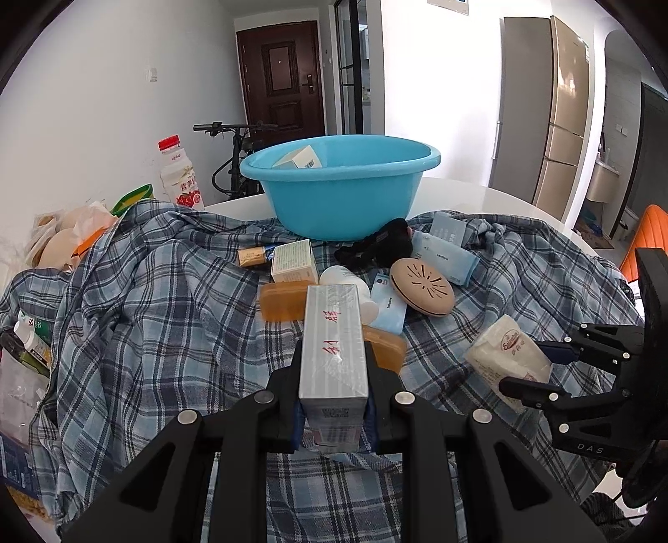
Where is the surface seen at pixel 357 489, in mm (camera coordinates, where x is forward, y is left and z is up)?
(145, -17, -154)

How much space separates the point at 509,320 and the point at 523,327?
0.092 m

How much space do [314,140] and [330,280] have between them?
13.86 inches

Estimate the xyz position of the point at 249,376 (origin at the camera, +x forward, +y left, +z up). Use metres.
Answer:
(0.214, 0.076, -0.086)

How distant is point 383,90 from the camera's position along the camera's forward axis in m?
1.219

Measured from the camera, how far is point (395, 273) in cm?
25.9

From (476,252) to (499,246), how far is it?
0.036 metres

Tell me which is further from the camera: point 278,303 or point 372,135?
point 372,135

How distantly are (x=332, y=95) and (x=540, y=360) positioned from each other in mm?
3588

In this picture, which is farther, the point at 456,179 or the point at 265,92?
the point at 265,92

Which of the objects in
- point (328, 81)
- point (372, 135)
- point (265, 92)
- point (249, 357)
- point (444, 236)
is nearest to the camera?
point (249, 357)

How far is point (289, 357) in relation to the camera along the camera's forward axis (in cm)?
23.0

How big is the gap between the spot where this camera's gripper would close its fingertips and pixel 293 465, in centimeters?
11.6

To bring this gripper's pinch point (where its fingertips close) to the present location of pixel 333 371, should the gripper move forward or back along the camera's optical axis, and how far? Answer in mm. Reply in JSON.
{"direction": "back", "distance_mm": 50}

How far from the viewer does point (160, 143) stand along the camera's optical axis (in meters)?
0.323

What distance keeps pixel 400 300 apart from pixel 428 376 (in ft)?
0.270

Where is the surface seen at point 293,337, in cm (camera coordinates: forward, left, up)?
(24.6, 3.9, -5.4)

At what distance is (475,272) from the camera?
30.2 cm

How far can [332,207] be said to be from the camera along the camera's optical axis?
11.77 inches

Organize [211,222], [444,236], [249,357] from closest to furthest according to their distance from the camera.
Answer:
[249,357], [444,236], [211,222]

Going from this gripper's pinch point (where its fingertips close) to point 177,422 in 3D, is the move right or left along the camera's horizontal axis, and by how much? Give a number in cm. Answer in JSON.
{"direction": "left", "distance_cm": 4.8}

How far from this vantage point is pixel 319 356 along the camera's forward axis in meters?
0.086

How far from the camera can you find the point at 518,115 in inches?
44.39

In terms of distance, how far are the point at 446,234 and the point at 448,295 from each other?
0.100 metres

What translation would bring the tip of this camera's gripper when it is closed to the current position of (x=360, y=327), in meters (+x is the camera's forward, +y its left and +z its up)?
(-0.035, -0.010, 0.018)

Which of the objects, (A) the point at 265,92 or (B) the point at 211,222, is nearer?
(B) the point at 211,222

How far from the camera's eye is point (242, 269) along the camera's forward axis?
0.305 m
